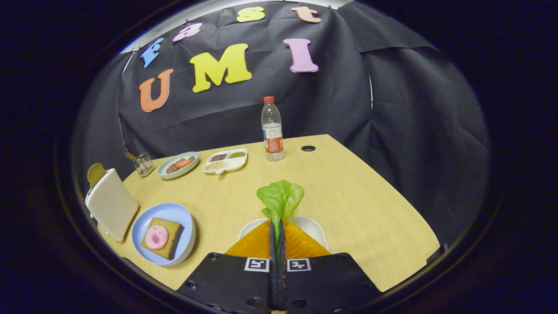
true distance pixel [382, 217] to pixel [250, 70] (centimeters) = 88.0
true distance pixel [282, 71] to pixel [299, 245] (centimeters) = 82.8
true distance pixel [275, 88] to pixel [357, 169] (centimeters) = 62.1
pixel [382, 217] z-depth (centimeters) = 19.2
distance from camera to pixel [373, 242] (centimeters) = 14.8
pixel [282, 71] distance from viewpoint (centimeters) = 62.0
